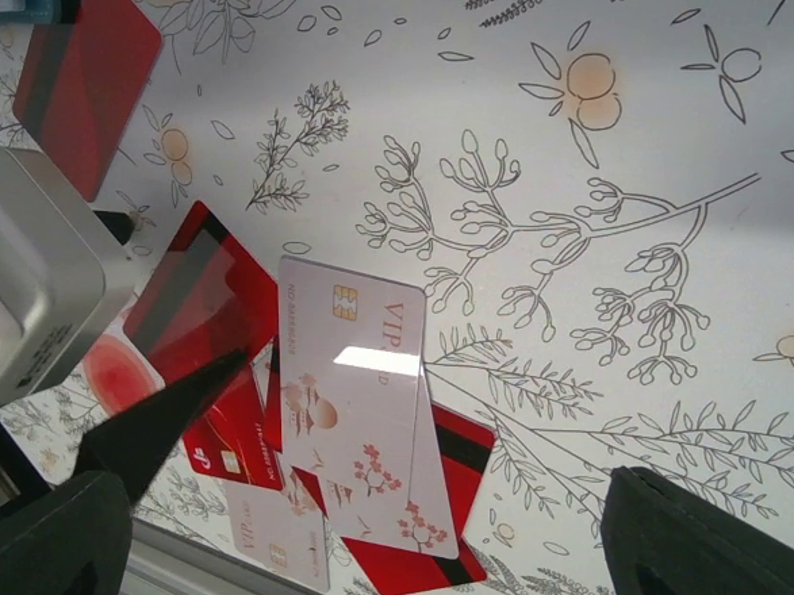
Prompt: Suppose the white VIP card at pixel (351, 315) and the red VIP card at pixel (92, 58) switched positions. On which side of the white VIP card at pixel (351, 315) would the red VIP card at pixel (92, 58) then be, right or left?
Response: right

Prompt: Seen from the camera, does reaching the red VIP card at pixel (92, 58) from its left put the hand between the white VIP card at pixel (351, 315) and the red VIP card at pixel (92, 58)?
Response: no

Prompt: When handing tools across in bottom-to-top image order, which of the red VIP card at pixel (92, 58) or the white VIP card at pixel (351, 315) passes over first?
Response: the white VIP card

